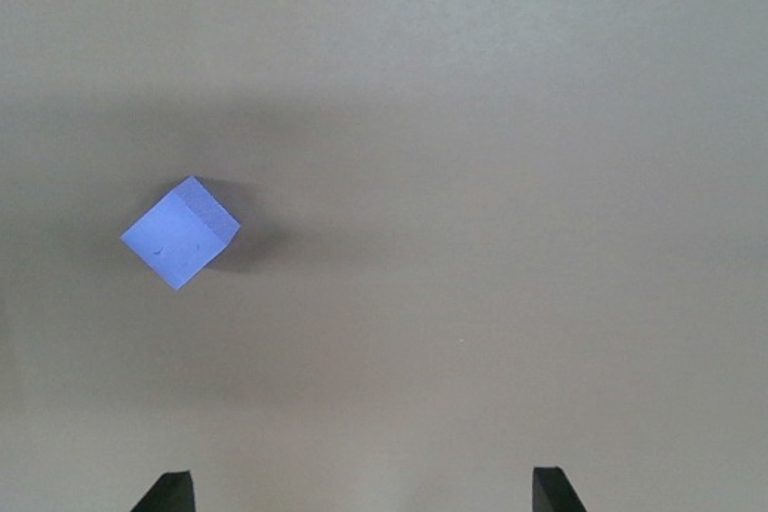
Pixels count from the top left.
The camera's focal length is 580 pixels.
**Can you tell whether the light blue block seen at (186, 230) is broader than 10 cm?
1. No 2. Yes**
1

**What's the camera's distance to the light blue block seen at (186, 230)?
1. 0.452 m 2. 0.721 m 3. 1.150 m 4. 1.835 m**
1

